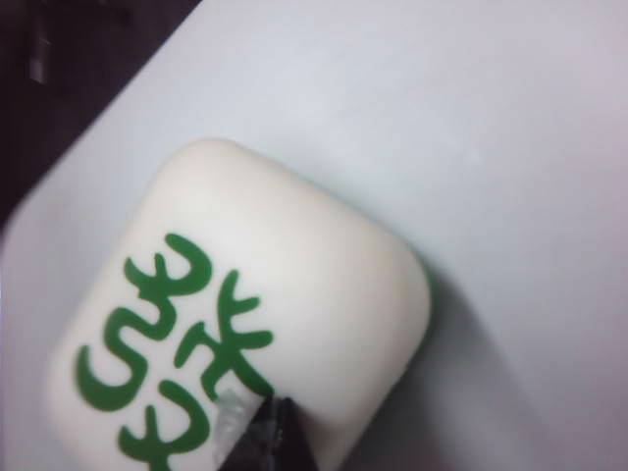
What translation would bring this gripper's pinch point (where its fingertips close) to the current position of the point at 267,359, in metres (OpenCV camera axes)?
(-0.003, -0.009, 0.003)

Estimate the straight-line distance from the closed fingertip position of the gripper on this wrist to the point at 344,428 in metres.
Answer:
0.02

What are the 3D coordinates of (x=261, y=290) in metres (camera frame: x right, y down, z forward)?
(-0.013, 0.013, 0.103)

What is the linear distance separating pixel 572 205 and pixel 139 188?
19.7 centimetres

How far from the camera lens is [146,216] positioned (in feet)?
0.41

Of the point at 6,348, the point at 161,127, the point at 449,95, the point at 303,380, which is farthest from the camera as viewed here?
the point at 6,348

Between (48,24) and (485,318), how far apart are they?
225.9 centimetres

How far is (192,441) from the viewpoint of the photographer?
0.341ft

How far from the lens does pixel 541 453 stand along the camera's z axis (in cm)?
11.6

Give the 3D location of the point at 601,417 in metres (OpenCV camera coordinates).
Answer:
(0.070, 0.046, 0.111)

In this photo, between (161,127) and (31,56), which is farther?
(31,56)

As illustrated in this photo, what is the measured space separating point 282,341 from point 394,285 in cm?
2.8

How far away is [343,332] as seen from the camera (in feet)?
0.31

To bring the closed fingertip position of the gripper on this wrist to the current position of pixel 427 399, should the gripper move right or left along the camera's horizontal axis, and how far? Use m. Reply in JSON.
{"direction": "right", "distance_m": 0.041}

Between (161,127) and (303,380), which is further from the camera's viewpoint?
(161,127)

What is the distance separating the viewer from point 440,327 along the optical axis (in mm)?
136

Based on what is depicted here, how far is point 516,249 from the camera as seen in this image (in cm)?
12.9

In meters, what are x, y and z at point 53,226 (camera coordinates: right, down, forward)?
(-0.161, -0.005, 0.272)

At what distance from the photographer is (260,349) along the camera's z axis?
3.92 inches

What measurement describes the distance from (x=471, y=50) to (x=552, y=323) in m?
0.09

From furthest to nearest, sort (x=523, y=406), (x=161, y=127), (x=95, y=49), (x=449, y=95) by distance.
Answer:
(x=95, y=49), (x=161, y=127), (x=449, y=95), (x=523, y=406)

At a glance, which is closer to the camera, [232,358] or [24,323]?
[232,358]

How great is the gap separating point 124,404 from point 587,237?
129 millimetres

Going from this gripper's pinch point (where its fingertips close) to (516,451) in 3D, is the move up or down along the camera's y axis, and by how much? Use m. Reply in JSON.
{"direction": "down", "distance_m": 0.021}

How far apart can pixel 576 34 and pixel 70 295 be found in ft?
0.84

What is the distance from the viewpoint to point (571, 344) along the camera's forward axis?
0.385ft

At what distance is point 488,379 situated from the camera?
126 millimetres
